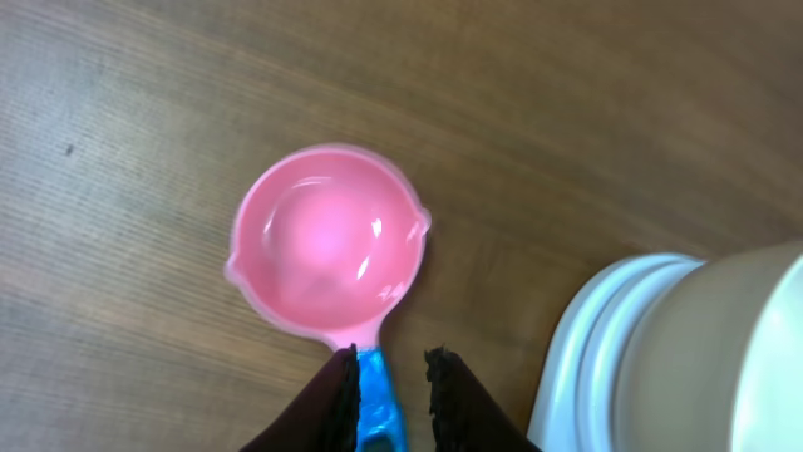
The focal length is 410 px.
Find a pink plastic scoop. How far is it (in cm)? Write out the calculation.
Pixel: (333, 219)
Edge pixels: (232, 252), (409, 284)
Size in the image = sqrt((409 - 232)**2 + (284 - 252)**2) = 180 px
Real size ~ 6.9 cm
Depth = focal length * real size / size in the image = 410 * 6.9 / 180 = 15.7 cm
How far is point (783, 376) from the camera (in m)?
0.123
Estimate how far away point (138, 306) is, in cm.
16.7
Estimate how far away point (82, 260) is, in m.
0.163
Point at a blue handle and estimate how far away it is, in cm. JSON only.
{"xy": [380, 425], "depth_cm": 17.0}
